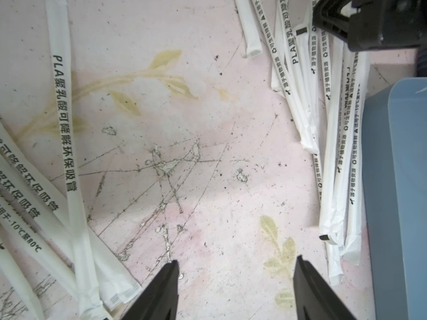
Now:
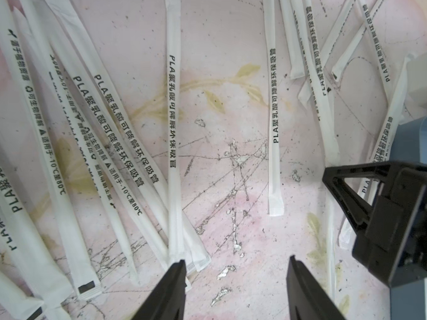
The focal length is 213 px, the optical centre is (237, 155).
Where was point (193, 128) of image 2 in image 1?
[101, 138]
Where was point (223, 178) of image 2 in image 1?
[146, 192]
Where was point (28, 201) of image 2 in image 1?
out of view
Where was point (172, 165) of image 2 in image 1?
[70, 188]
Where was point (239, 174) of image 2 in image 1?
[167, 184]
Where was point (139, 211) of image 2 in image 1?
[37, 247]
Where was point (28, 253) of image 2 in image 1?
out of view
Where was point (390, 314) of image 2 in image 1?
[375, 314]
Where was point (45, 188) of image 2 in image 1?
out of view
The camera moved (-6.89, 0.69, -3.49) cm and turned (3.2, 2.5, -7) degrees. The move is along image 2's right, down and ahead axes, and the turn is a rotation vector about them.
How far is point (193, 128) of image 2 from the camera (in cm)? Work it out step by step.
Match in image 1: (101, 138)
Lens distortion: small
Without the rotation = (101, 138) rotated by (-3.2, -2.5, 7) degrees = (91, 132)
Parallax in x = 91 - 193 = -102 px
Pixels from centre = 91 - 237 = -146 px
Depth = (focal length · move right - pixels from centre · move ahead) / parallax = (213 · (-6.89) - (-146) · (-3.49)) / (-102) = (-1467.57 - 509.54) / (-102) = -1977.11 / (-102) = 19.4 cm
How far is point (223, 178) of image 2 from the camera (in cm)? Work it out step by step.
Match in image 1: (146, 192)
Lens distortion: small
Without the rotation = (146, 192) rotated by (-3.2, -2.5, 7) degrees = (129, 193)
Parallax in x = 129 - 223 = -94 px
Pixels from centre = 129 - 237 = -108 px
Depth = (focal length · move right - pixels from centre · move ahead) / parallax = (213 · (-6.89) - (-108) · (-3.49)) / (-94) = (-1467.57 - 376.92) / (-94) = -1844.49 / (-94) = 19.6 cm
